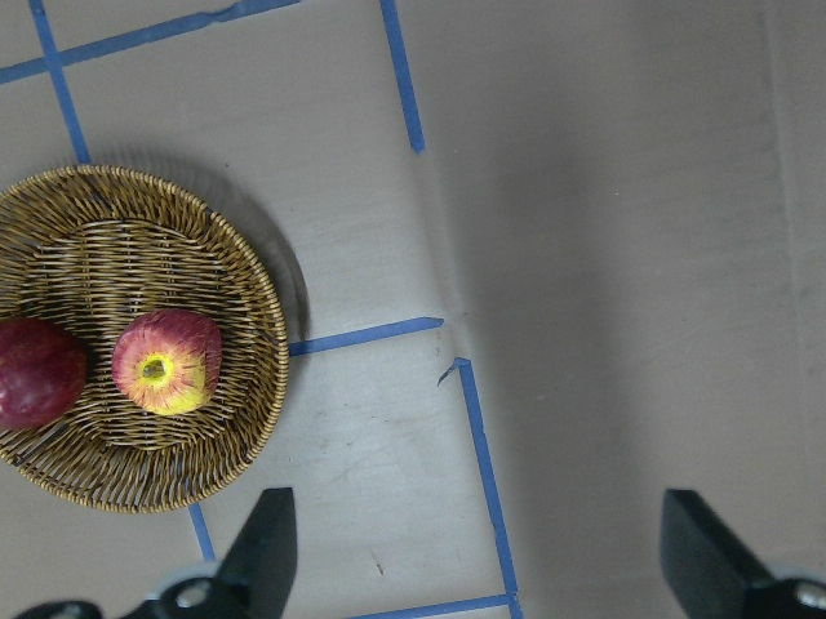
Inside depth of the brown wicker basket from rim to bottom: 3.6cm
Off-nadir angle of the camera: 14 degrees
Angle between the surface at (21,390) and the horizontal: 50 degrees
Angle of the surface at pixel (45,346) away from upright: 17 degrees
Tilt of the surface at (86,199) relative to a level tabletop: 44 degrees
